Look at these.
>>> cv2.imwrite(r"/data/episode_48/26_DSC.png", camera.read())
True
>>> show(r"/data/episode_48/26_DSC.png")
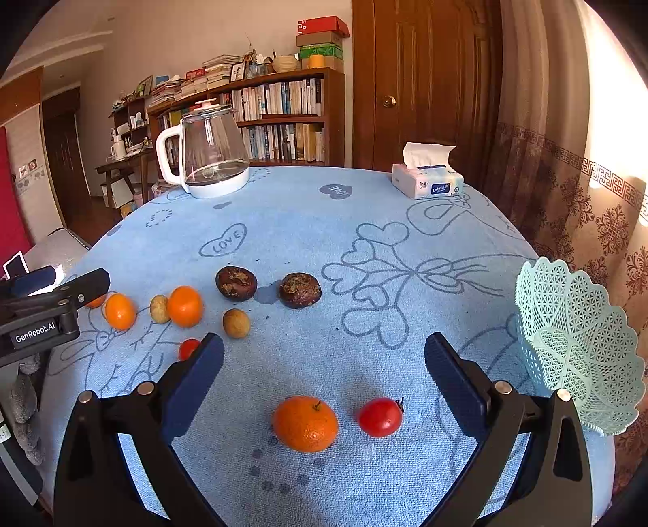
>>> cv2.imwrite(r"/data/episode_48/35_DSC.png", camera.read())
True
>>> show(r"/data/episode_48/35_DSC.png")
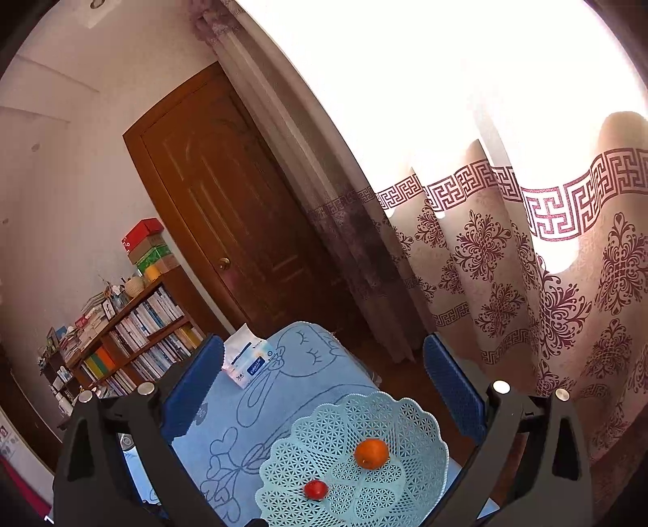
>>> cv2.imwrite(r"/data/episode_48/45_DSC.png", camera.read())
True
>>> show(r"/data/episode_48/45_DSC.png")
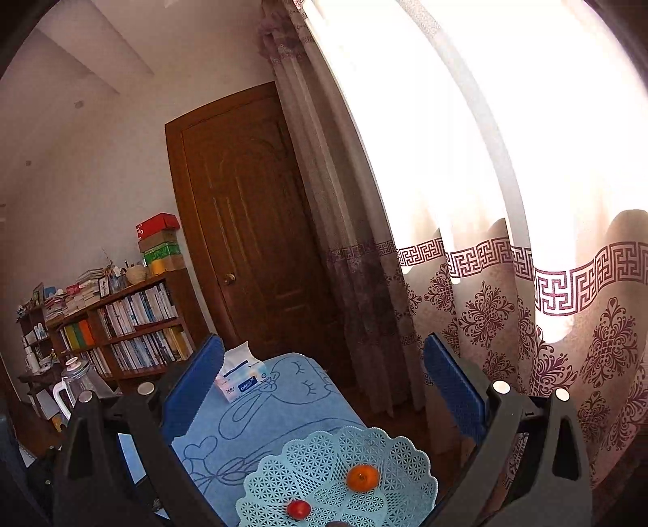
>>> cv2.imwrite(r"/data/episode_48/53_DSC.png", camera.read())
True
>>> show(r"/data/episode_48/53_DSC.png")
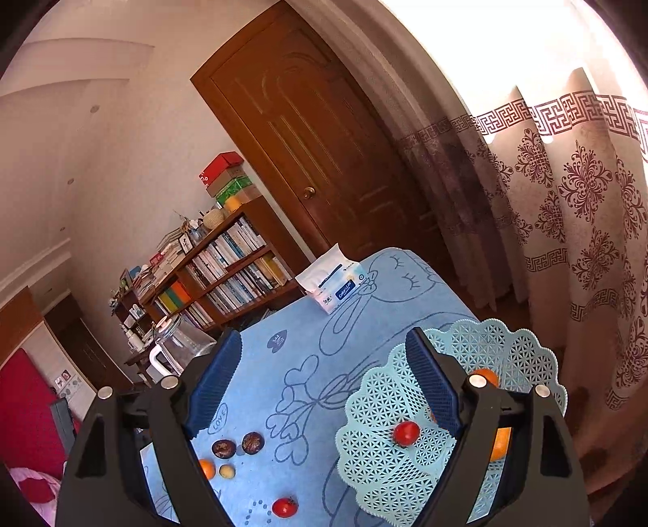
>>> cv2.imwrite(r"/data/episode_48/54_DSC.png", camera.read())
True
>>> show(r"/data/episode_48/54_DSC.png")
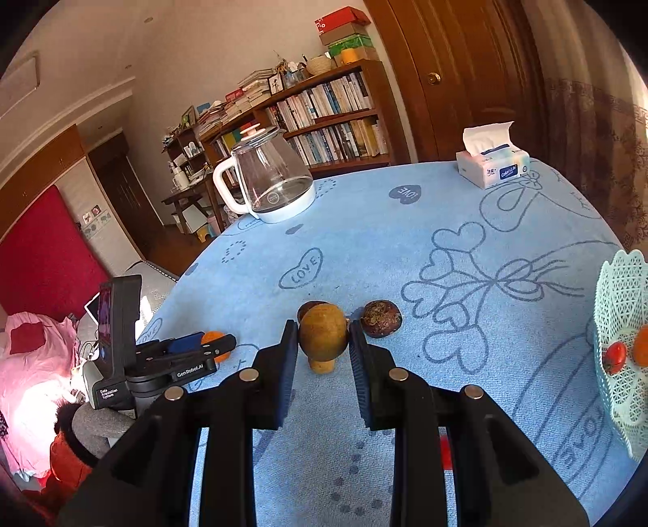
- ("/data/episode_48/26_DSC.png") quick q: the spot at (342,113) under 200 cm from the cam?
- yes
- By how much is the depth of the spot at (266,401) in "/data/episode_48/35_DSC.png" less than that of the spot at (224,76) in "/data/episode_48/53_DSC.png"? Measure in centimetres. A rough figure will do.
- 71 cm
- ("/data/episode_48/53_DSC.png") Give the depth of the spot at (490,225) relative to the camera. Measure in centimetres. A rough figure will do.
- 81 cm
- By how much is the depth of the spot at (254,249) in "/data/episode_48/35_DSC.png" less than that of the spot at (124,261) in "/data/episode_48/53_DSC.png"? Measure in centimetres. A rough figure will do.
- 66 cm
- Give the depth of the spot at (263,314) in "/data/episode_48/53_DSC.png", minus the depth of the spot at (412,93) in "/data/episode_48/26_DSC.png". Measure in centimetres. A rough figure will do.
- 64 cm
